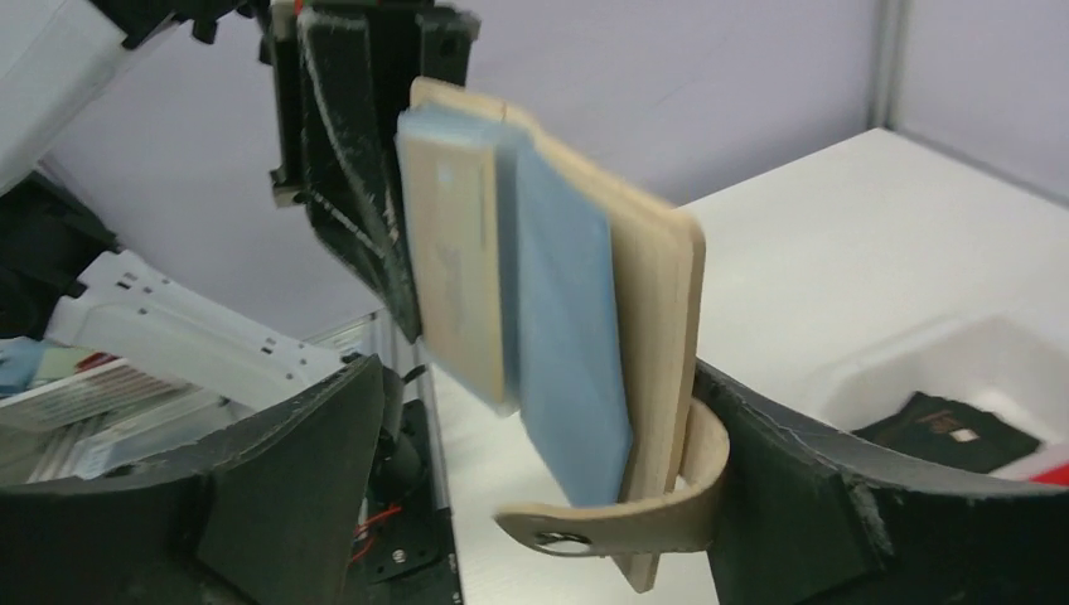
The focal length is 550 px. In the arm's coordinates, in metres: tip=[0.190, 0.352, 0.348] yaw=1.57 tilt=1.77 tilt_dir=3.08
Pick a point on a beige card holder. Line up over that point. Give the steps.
Beige card holder: pixel (658, 522)
Going straight down, the gripper lands at: (531, 378)
Gap right in the image ~ 0.028 m
Gap up in the image ~ -0.053 m
Image right, in the arm's axes = (cos(yaw), sin(yaw)) = (cos(1.57), sin(1.57)) = (0.001, 1.000)
Image up, in the arm's axes = (-sin(yaw), cos(yaw)) = (-1.000, 0.001)
Move = gap right * image right + gap up * image up = 0.028 * (0.001, 1.000) + (-0.053) * (-1.000, 0.001) = (0.053, 0.028) m
Goal = tip + move = (0.190, 0.352) + (0.053, 0.028) = (0.243, 0.380) m
Length of the move = sqrt(0.053**2 + 0.028**2) = 0.060 m
Lined up to begin with (within 0.02 m)? 0.060 >= 0.02, so no
